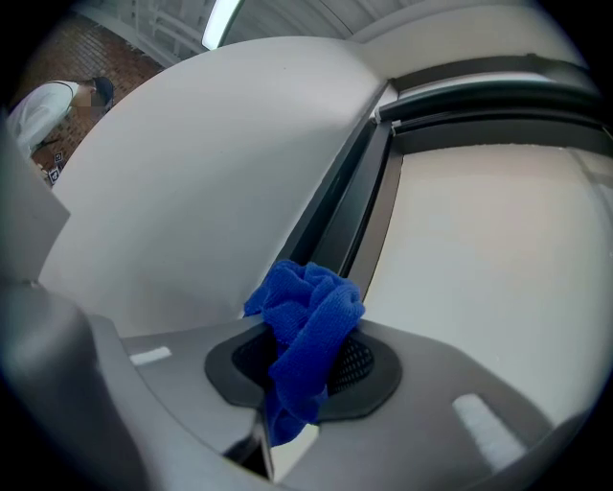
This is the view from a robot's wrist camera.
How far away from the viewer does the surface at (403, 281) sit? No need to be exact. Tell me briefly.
The depth is 0.16 m.

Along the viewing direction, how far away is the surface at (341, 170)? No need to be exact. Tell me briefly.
It's roughly 0.21 m from the lens.

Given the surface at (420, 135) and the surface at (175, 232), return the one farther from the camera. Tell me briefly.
Probably the surface at (420, 135).

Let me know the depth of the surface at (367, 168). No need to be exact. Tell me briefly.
That's 0.18 m.

